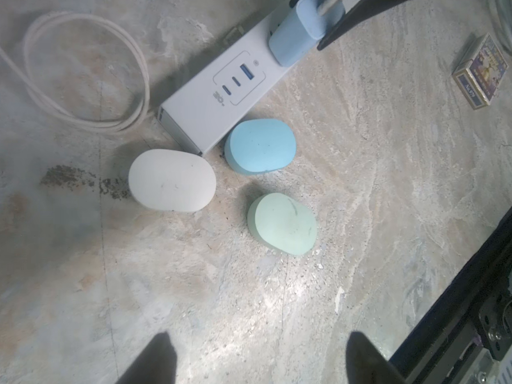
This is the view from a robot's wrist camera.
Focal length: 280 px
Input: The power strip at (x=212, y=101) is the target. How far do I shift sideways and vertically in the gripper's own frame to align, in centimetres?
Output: It's 3.3 cm to the left and 4.8 cm up.
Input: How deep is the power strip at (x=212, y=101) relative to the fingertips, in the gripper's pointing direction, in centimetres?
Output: Around 14.4 cm to go.
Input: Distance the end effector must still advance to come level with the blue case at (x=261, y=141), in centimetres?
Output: I'd say 14.9 cm.
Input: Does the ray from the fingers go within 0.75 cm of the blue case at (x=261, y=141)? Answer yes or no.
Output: No.
